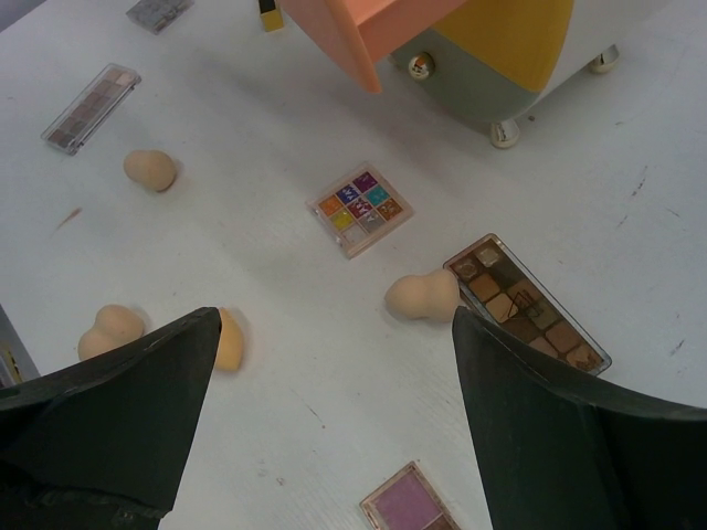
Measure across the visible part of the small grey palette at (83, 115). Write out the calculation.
True span: about 13.3 cm
Edges: (55, 147), (126, 68)
Span in the image = sqrt((126 - 55)^2 + (147 - 68)^2) = 106 px
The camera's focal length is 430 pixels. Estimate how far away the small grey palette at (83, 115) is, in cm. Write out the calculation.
Distance = focal length * true span / span in the image = 430 * 13.3 / 106 = 54.0 cm
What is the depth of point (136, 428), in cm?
9.4
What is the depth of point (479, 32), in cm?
29.8
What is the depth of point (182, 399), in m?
0.119
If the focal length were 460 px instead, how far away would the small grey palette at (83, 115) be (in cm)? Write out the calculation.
Distance = focal length * true span / span in the image = 460 * 13.3 / 106 = 57.7 cm
